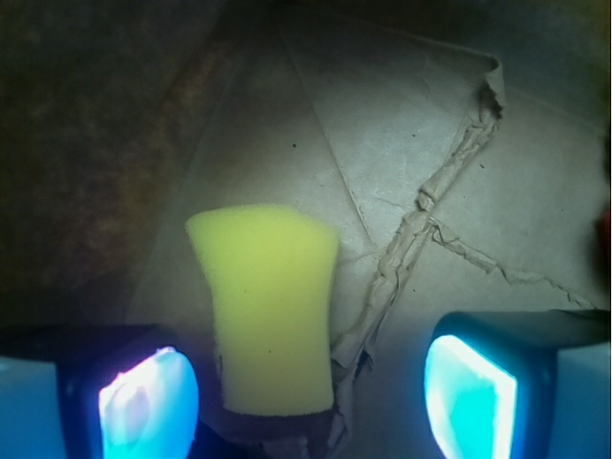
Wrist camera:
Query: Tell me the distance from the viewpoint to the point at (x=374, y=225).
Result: 10.8 cm.
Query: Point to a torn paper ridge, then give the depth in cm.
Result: (x=421, y=220), 10.5 cm
